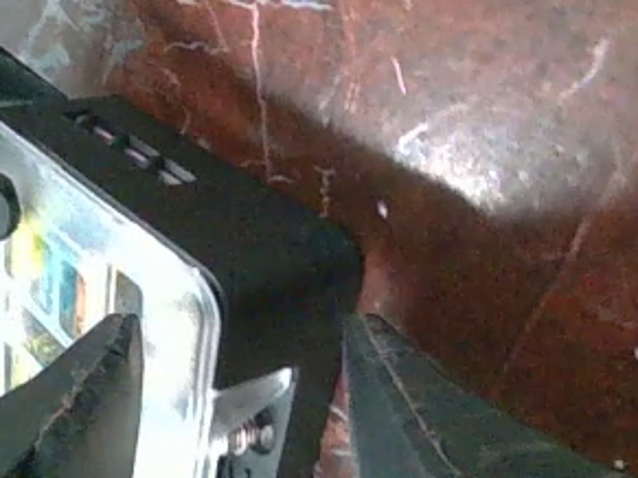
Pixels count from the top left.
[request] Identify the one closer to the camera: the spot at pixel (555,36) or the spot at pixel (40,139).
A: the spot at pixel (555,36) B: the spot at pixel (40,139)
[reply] A: the spot at pixel (555,36)
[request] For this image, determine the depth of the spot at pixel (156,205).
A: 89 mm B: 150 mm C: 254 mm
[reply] B: 150 mm
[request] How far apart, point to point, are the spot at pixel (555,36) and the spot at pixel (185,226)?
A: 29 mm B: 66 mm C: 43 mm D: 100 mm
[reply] B: 66 mm
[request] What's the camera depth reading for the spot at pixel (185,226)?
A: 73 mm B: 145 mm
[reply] B: 145 mm
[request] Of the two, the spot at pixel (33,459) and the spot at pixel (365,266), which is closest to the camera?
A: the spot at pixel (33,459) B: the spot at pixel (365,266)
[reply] A: the spot at pixel (33,459)
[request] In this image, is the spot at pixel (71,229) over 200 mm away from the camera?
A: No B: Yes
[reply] A: No
